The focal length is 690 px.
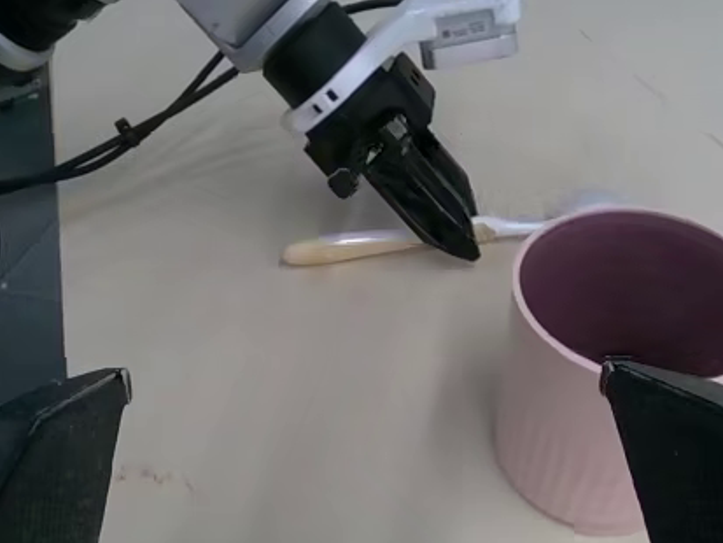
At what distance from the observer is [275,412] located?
301mm

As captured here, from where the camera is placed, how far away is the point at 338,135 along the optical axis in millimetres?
320

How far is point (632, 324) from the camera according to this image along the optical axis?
0.27m

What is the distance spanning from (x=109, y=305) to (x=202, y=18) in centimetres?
14.8

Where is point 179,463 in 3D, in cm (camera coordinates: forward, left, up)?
(28.3, 7.7, -8.1)

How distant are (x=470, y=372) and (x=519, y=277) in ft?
0.34

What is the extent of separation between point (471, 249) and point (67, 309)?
0.21m

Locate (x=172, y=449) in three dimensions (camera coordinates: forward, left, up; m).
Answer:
(0.288, 0.081, -0.076)

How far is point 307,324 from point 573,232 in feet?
0.47

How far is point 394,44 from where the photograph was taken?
12.13 inches

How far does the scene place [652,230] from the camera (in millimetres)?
240

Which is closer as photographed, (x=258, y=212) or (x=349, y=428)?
(x=349, y=428)

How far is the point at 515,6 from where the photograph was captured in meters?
0.30

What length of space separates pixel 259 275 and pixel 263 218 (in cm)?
4.5

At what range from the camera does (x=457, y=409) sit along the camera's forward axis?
29.9 cm

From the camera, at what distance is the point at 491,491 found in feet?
0.90

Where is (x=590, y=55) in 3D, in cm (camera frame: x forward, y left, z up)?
(51.1, -16.4, 15.4)

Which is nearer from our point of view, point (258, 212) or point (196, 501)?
point (196, 501)

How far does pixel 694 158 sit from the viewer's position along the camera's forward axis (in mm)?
421

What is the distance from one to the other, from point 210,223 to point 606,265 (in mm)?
225
